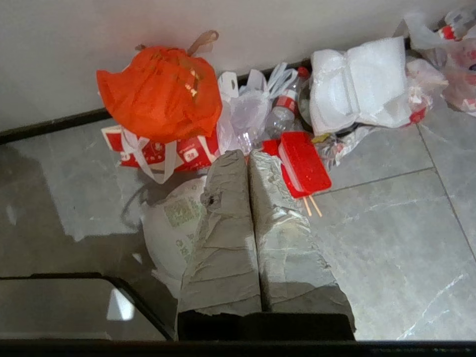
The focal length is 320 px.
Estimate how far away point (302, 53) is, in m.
0.860
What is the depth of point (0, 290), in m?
0.572
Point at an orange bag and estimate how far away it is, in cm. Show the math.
Pixel: (160, 95)
Opposite edges: (102, 100), (217, 82)
Size in the image = √((217 - 102)² + (100 - 82)²) = 116 px
Actual size ≈ 23.1 cm
Depth = focal length · actual size / size in the image = 320 · 23.1 / 116 = 63.7 cm
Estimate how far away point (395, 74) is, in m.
0.761
